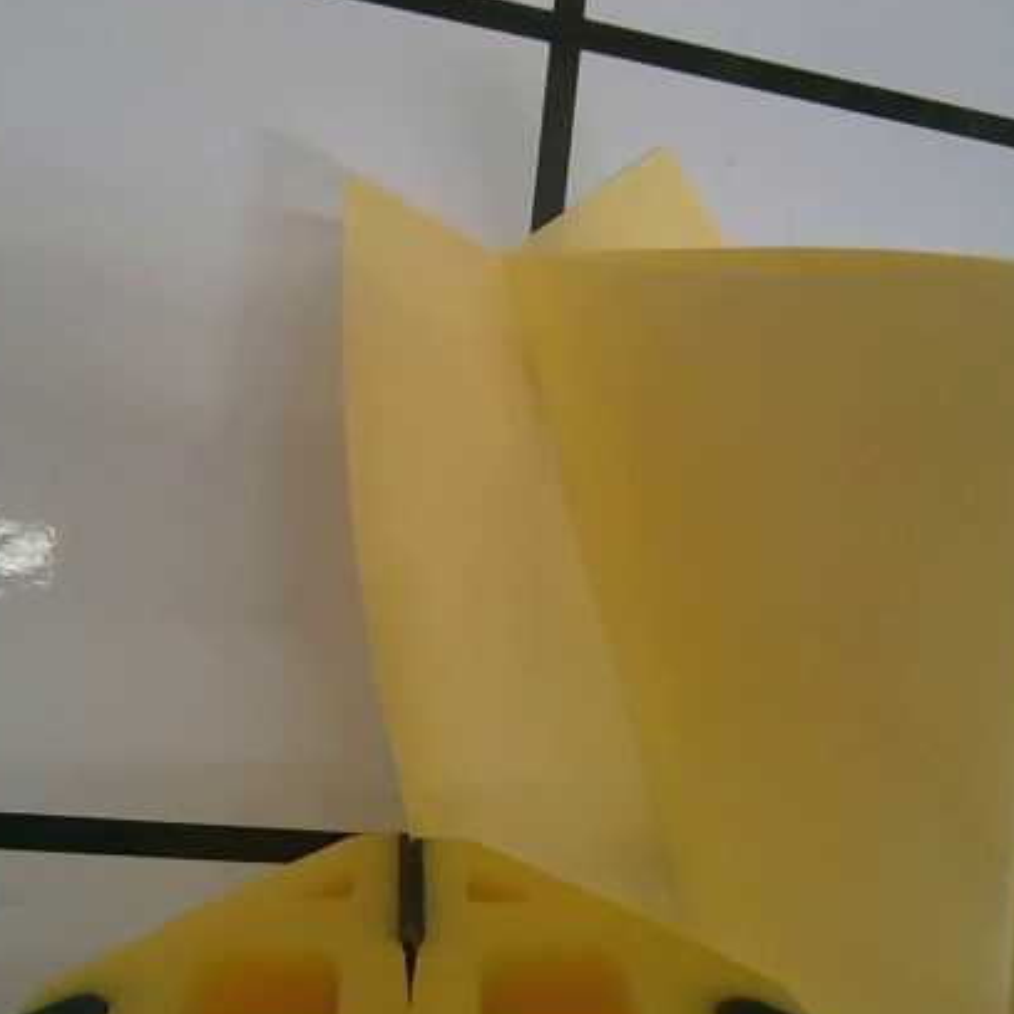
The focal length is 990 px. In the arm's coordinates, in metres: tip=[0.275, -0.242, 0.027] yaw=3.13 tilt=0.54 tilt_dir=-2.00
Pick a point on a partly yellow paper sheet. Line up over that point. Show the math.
Partly yellow paper sheet: pixel (697, 510)
Going straight down, the gripper lands at: (370, 832)
Offset right in the picture ~ 0.044 m
Offset up in the picture ~ 0.038 m
Picture right, in the arm's axes = (cos(yaw), sin(yaw)) = (cos(3.13), sin(3.13)) = (-1.000, 0.012)
Picture up, in the arm's axes = (-sin(yaw), cos(yaw)) = (-0.012, -1.000)
Move = offset right * picture right + offset up * picture up = 0.044 * (-1.000, 0.012) + 0.038 * (-0.012, -1.000) = (-0.044, -0.037) m
Target = tip + move = (0.275, -0.242) + (-0.044, -0.037) = (0.231, -0.279) m
Length of the move = sqrt((-0.044)**2 + (-0.037)**2) = 0.057 m
Lined up before moving (within 0.02 m)? 0.057 >= 0.02, so no
